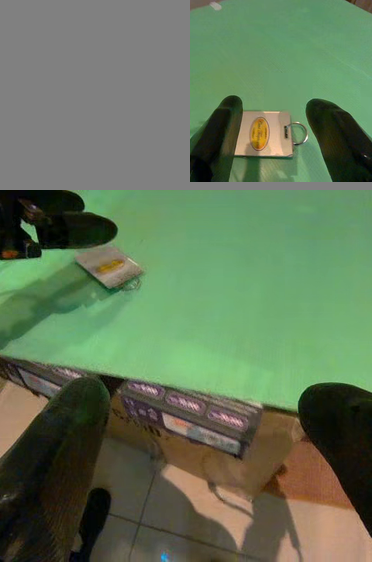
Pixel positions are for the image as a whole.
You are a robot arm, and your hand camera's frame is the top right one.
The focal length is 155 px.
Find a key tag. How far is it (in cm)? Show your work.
Location: (263, 133)
Edges: (271, 156), (271, 111)
Size in pixels = 156 − 111 = 45 px
Real size ≈ 5.2 cm
Distance from the camera = focal length × real size / size in pixels = 155 × 5.2 / 45 = 17.9 cm
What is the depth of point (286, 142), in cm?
17.1
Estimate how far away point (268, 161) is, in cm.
16.4
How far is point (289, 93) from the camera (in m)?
0.209
